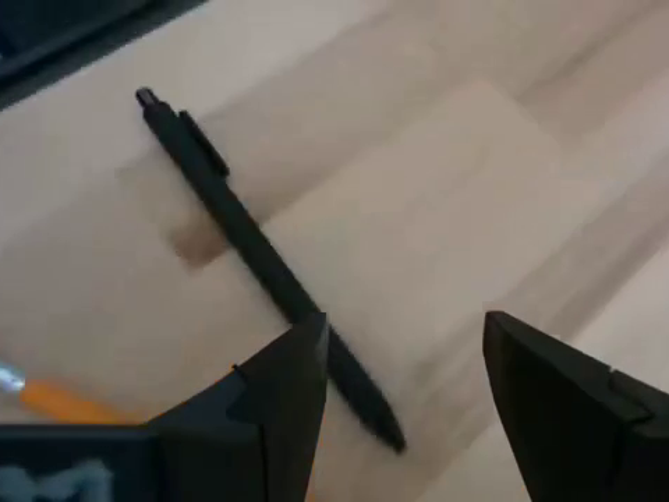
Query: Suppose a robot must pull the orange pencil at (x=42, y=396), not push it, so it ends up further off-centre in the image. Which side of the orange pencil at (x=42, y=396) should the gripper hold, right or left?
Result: Left
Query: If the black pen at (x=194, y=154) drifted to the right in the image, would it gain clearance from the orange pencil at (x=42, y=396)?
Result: Yes
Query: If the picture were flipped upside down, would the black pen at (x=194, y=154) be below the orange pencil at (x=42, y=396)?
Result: Yes
